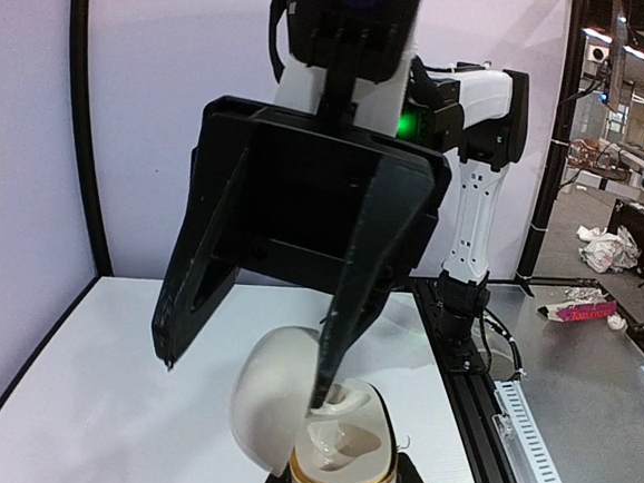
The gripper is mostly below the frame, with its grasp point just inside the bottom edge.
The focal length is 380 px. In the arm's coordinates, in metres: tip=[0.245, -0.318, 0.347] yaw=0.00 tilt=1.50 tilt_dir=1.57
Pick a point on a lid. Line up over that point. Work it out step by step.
Lid: pixel (272, 394)
Going straight down, the gripper lands at: (338, 471)
Error right in the image ~ -0.014 m
Error up in the image ~ -0.001 m
Image right, in the arm's axes = (cos(yaw), sin(yaw)) = (cos(0.00), sin(0.00)) = (1.000, 0.000)
Image up, in the arm's axes = (-sin(yaw), cos(yaw)) = (0.000, 1.000)
Move = error right * image right + error up * image up = -0.014 * (1.000, 0.000) + (-0.001) * (0.000, 1.000) = (-0.014, -0.001) m
Goal = tip + move = (0.245, -0.318) + (-0.014, -0.001) = (0.231, -0.319) m
Length of the move = sqrt((-0.014)**2 + (-0.001)**2) = 0.014 m
Lined up before moving (within 0.02 m)? 0.014 < 0.02, so yes
